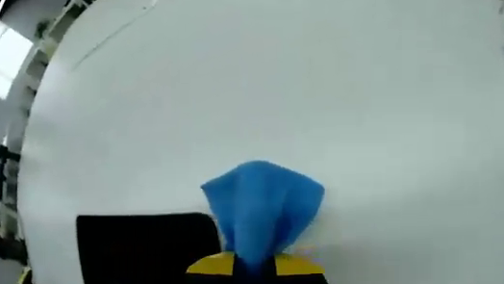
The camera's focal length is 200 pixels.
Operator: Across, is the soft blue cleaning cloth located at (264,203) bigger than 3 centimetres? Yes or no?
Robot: yes
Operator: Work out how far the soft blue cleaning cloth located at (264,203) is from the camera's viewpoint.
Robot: The soft blue cleaning cloth located at (264,203) lies at roughly 10.1 centimetres from the camera.
